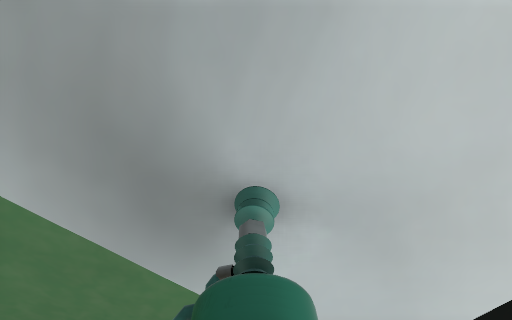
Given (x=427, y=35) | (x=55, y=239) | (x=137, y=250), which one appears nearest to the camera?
(x=427, y=35)

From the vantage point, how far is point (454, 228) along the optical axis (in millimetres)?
115

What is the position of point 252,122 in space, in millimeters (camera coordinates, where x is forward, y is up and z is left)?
(104, 17, 2)

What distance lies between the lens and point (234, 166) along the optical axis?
0.375 ft

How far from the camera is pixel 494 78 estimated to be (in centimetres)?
8.6

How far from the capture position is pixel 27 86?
10.8 cm

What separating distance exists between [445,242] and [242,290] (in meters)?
0.120

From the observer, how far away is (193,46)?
9.3 cm

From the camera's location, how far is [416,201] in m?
0.111

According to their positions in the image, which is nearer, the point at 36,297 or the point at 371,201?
the point at 371,201

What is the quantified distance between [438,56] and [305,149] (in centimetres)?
6.1

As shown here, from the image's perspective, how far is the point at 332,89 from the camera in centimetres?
9.4

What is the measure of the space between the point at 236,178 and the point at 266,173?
1.6 cm

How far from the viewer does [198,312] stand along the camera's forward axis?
6.3cm

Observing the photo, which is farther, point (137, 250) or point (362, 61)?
point (137, 250)

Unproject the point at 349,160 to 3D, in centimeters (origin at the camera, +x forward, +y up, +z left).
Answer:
(10.6, 0.0, -4.4)

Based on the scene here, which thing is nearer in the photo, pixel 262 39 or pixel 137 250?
pixel 262 39

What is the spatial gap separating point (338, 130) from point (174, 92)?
76 mm

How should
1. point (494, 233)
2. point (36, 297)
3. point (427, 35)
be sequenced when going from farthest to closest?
point (36, 297) → point (494, 233) → point (427, 35)

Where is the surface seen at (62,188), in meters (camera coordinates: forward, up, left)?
(0.133, -0.017, 0.115)

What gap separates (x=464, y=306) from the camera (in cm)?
13.7

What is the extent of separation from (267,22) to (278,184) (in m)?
0.072

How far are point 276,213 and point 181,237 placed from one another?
0.206ft
